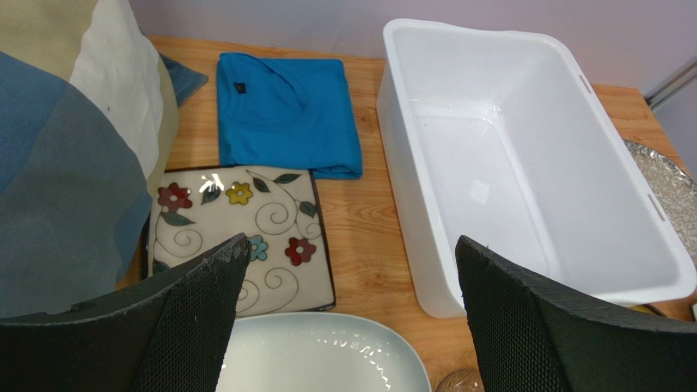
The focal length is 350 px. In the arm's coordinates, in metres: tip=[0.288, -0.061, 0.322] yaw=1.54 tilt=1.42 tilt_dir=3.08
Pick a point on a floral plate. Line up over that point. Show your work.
Floral plate: at (255, 200)
Spot straight below the gripper: (300, 348)
Gap right in the image ≈ -0.079 m
Gap up in the image ≈ 0.185 m
Image right, in the arm's axes = (cos(yaw), sin(yaw)) = (cos(1.54), sin(1.54)) = (0.031, 1.000)
Image up, in the arm's axes = (-sin(yaw), cos(yaw)) = (-1.000, 0.031)
Move = gap right × image right + gap up × image up = -0.079 × (0.031, 1.000) + 0.185 × (-1.000, 0.031) = (-0.187, -0.073) m
New position = tip + move = (0.288, -0.061) + (-0.187, -0.073) = (0.101, -0.134) m
Distance to move = √((-0.187)² + (-0.073)²) = 0.201 m
Lined up to begin with (within 0.02 m)? 0.201 ≥ 0.02, so no
